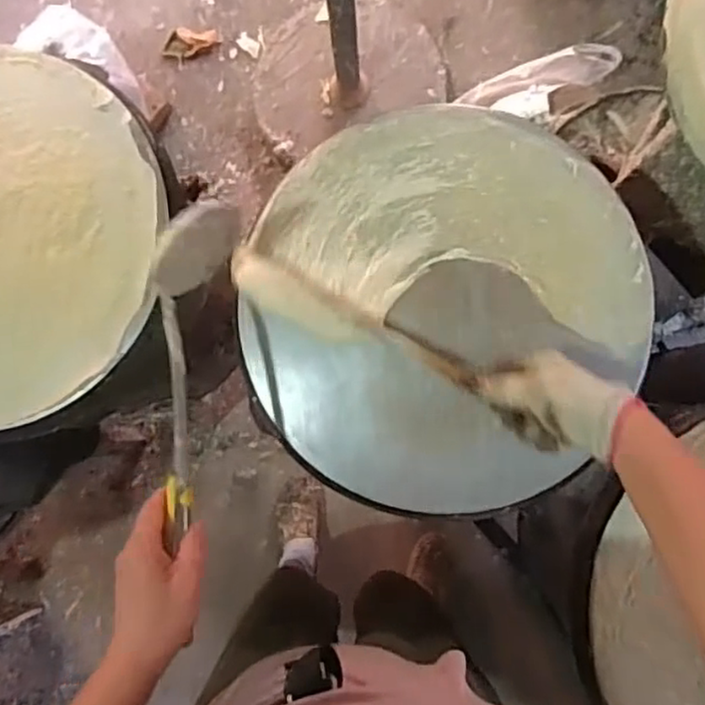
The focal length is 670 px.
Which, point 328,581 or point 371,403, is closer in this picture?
point 371,403

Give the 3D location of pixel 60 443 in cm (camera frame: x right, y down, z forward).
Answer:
(-50.0, 15.7, 114.9)

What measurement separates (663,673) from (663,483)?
27.0 centimetres

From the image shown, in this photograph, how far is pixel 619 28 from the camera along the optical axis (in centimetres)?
147.2

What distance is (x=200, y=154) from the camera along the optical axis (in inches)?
60.60

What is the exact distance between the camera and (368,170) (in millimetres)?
660

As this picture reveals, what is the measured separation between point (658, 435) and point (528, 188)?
0.277 meters

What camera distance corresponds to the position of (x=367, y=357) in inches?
25.41

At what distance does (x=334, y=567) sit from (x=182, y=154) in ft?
3.225

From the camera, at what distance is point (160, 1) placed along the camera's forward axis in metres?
1.569

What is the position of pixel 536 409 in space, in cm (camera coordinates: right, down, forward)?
(15.2, 4.7, 55.5)

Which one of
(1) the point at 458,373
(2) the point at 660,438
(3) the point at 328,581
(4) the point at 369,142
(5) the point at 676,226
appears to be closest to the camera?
(2) the point at 660,438

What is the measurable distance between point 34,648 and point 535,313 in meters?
1.425

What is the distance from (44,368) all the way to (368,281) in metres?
0.336

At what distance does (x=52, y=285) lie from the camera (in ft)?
2.207

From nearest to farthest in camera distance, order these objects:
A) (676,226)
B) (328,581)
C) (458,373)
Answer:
(458,373) < (676,226) < (328,581)

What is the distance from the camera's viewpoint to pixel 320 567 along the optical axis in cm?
141.6

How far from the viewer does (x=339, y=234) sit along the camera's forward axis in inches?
25.80

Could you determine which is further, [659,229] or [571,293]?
[659,229]

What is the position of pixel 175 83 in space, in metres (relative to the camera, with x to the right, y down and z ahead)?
(-0.409, -0.624, 1.553)

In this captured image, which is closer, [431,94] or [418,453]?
[418,453]

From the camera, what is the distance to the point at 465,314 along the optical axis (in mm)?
641

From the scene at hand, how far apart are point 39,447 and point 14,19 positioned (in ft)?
3.618
